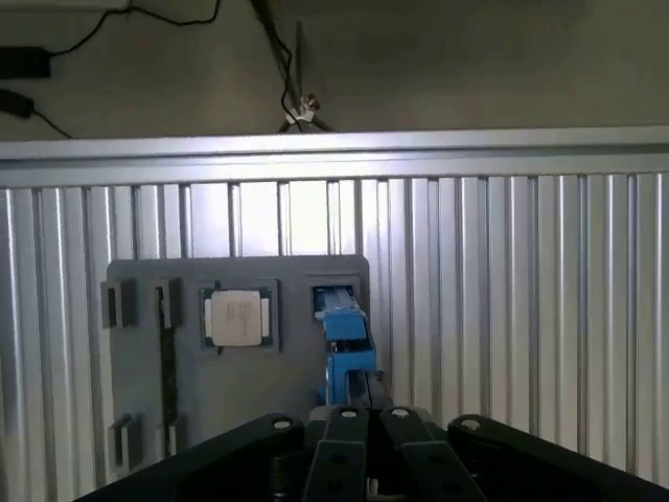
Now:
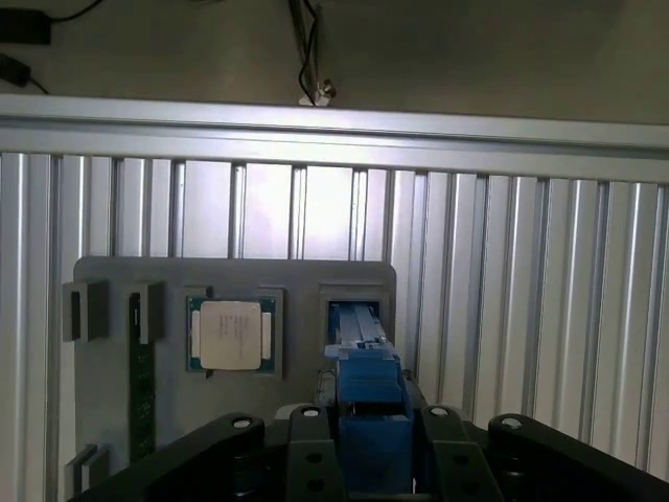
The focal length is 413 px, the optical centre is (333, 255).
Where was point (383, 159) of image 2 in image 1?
[350, 171]
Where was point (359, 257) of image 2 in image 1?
[337, 251]
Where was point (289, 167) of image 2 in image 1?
[274, 183]
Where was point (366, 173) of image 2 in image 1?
[338, 183]
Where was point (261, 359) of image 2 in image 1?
[262, 336]
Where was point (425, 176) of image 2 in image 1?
[387, 182]
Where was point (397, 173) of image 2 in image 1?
[362, 181]
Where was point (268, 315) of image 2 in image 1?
[266, 300]
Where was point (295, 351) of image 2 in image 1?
[289, 330]
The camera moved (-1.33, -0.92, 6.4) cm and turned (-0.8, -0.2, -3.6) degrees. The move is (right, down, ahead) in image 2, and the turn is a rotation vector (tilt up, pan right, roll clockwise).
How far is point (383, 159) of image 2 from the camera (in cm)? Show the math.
Same point in image 1: (350, 171)
Lens distortion: small
Without the rotation = (350, 171) rotated by (0.8, 0.2, 3.6) degrees = (357, 166)
Parallax in x = 357 - 383 = -26 px
Pixels from centre = 357 - 333 = 24 px
Depth = (focal length · move right - pixels from centre · move ahead) / parallax = (413 · (-1.33) - 24 · 6.4) / (-26) = (-549.29 - 153.6) / (-26) = -702.89 / (-26) = 27.0 cm
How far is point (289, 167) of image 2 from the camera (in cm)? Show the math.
Same point in image 1: (274, 183)
Lens distortion: small
Without the rotation = (274, 183) rotated by (0.8, 0.2, 3.6) degrees = (280, 174)
Parallax in x = 280 - 289 = -9 px, too small to triangulate
Estimated depth ≈ 26.4 cm
